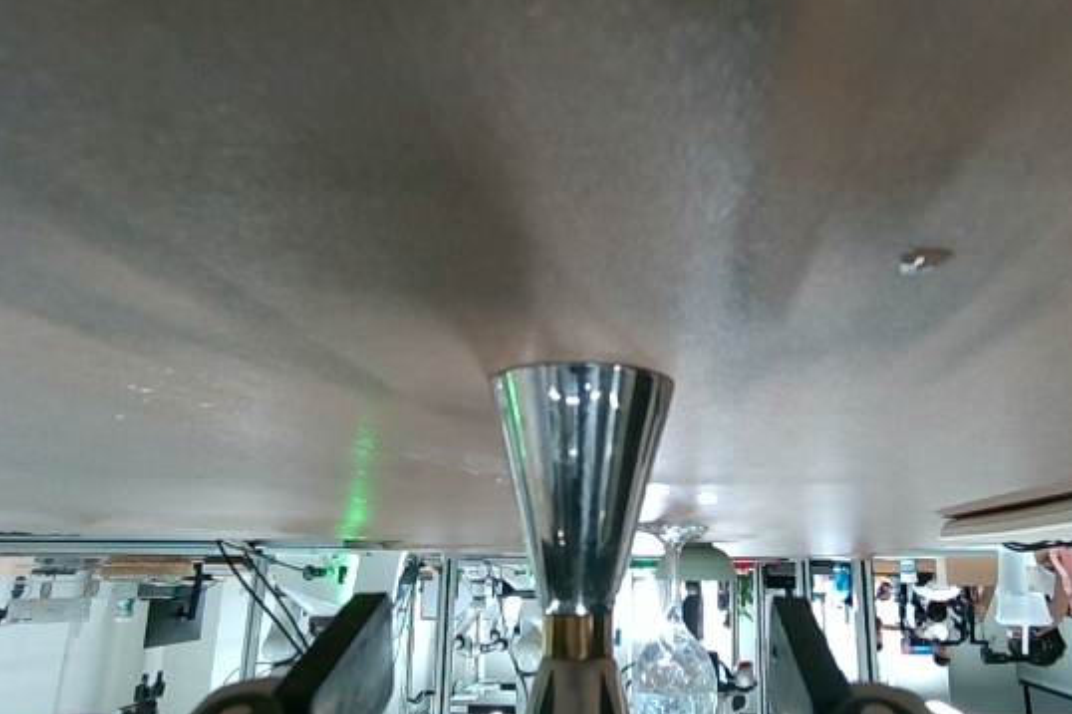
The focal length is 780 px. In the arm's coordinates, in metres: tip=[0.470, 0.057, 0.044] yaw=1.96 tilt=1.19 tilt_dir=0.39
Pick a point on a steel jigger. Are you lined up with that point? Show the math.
Steel jigger: at (580, 463)
Going straight down, the gripper lands at: (580, 393)
Gap right in the image ≈ 0.001 m
Gap up in the image ≈ 0.019 m, after correcting for the viewing angle (in raw pixels, the point is below the landing spot)
Image right, in the arm's axes = (cos(yaw), sin(yaw)) = (cos(1.96), sin(1.96)) = (-0.379, 0.925)
Image up, in the arm's axes = (-sin(yaw), cos(yaw)) = (-0.925, -0.379)
Move = gap right × image right + gap up × image up = 0.001 × (-0.379, 0.925) + 0.019 × (-0.925, -0.379) = (-0.018, -0.006) m
Target = tip + move = (0.470, 0.057) + (-0.018, -0.006) = (0.452, 0.051) m
Length of the move = √((-0.018)² + (-0.006)²) = 0.019 m
Lined up (within 0.02 m)? 0.019 < 0.02, so yes
